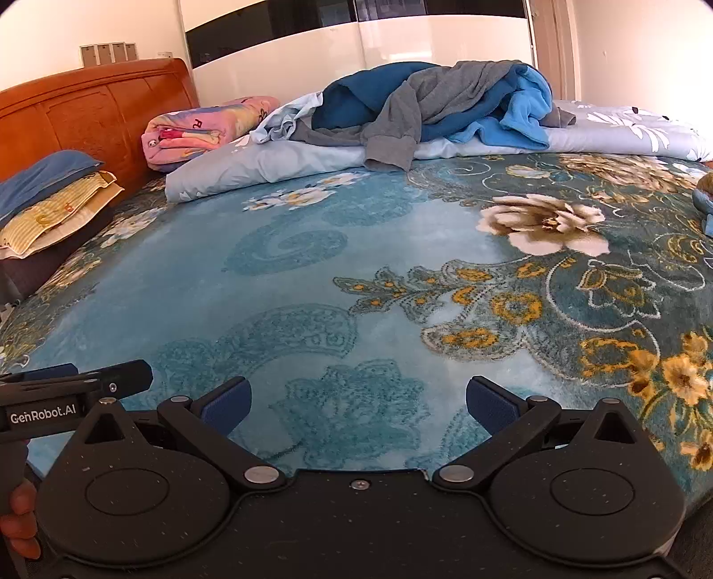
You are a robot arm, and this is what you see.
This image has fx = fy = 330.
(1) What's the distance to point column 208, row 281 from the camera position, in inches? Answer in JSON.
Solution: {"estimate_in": 13.3}
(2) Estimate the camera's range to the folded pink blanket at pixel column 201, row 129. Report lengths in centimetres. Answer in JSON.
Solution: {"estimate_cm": 105.6}
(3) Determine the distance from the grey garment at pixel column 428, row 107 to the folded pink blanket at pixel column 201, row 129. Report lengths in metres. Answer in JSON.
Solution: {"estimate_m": 0.962}
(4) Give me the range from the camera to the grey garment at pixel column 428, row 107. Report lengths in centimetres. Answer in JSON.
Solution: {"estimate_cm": 52.2}
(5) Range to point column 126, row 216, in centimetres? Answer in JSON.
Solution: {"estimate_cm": 75.5}
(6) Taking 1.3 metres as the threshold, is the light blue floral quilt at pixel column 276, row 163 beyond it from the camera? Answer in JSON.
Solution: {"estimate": false}
